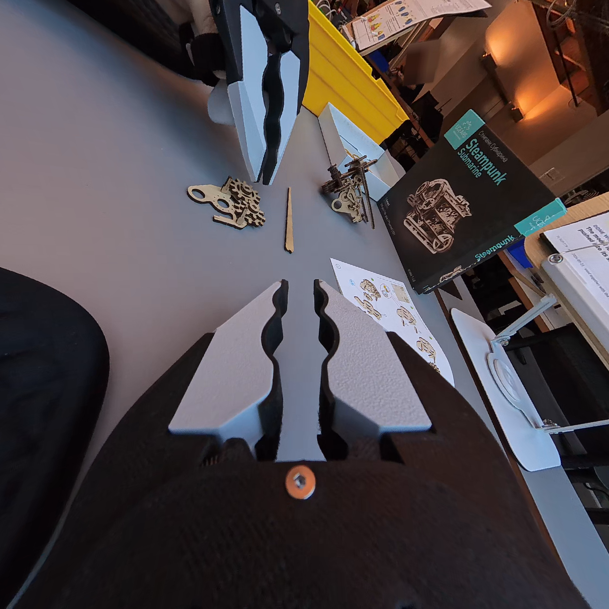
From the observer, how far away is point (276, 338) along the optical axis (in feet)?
0.35

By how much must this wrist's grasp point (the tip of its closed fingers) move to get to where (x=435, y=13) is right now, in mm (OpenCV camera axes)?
(448, -983, 721)

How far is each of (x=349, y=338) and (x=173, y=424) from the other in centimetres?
5.9

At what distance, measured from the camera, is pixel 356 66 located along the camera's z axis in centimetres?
43.4

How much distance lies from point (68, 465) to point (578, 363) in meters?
1.38

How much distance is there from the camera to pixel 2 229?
0.385ft

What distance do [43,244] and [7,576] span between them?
0.12m

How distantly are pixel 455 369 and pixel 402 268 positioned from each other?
0.15 metres

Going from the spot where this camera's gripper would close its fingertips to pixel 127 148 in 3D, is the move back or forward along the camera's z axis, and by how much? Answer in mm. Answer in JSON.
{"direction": "forward", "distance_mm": 31}

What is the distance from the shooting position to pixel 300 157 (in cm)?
35.9

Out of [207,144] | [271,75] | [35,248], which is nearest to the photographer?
[35,248]

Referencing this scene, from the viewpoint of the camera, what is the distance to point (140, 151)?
0.19 meters

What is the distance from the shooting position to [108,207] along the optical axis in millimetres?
153

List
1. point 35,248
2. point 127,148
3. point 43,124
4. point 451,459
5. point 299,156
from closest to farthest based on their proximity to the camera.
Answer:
point 451,459 → point 35,248 → point 43,124 → point 127,148 → point 299,156

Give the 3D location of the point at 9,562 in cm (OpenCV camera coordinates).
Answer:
(-8.1, 7.1, 7.0)

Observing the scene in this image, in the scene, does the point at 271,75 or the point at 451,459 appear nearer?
the point at 451,459

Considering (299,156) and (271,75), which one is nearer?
(271,75)

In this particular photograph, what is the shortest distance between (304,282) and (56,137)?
18.7cm

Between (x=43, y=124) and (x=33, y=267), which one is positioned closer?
(x=33, y=267)

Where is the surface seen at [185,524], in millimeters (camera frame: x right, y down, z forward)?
(-21, 39, 45)

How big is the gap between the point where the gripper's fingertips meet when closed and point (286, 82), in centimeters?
17.7

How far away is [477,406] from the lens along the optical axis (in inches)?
12.12

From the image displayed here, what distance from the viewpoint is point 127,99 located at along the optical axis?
0.21m

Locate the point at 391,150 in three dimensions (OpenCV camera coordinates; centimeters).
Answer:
(116.8, -207.4, 344.1)

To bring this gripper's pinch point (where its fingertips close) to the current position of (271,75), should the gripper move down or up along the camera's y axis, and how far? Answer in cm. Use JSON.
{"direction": "up", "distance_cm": 17.0}

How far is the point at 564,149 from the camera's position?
390.2 cm

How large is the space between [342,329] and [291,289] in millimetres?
122
